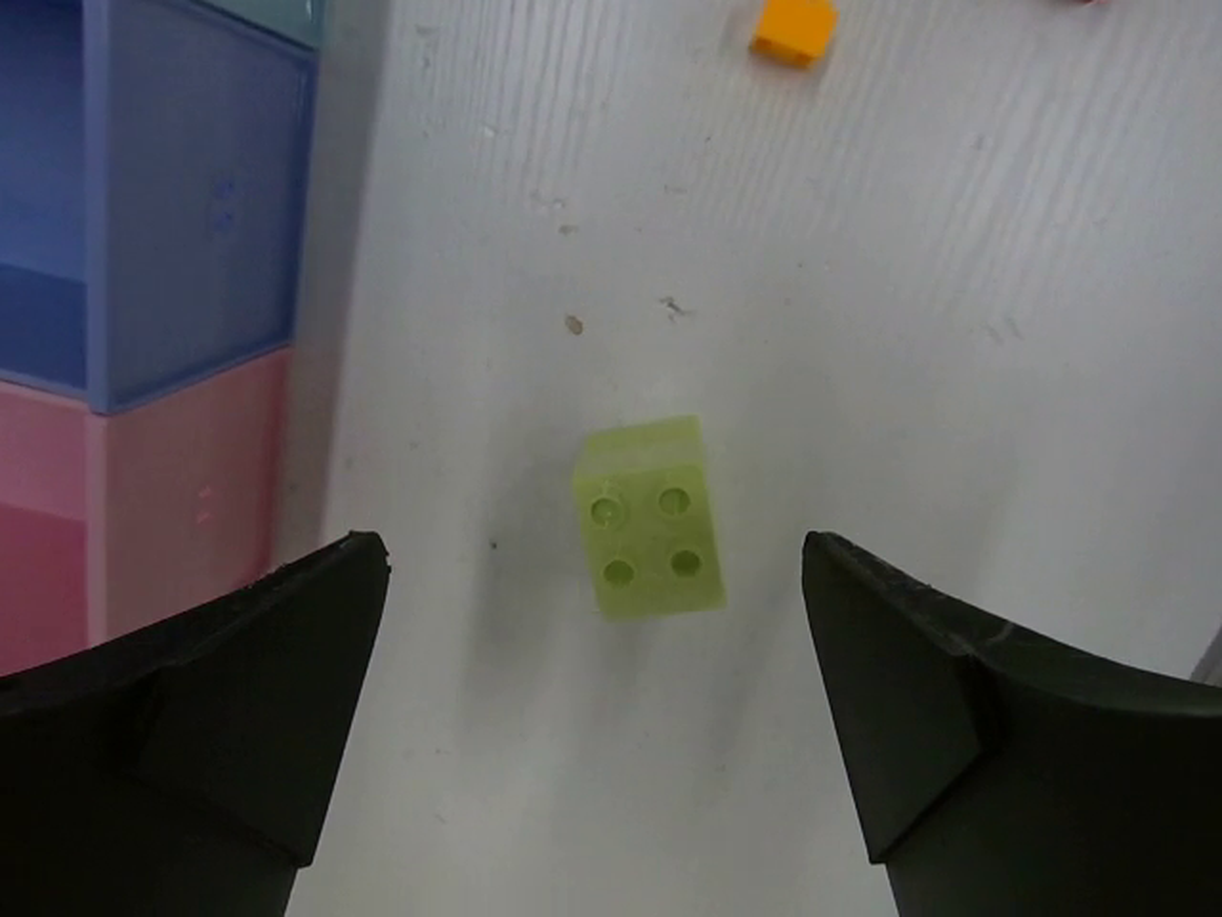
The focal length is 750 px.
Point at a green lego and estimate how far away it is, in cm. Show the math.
Pixel: (650, 522)
Endpoints: (582, 530), (710, 511)
Span in pixels = sqrt((710 - 582)**2 + (530 - 511)**2) = 129 px
Physical span ~ 3.0 cm
Distance from the camera = focal length * physical span / span in pixels = 750 * 3.0 / 129 = 17.4 cm
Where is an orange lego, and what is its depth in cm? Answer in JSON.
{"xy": [793, 29], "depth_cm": 16.3}
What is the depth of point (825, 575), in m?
0.132
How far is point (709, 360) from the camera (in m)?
0.201
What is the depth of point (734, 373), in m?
0.202
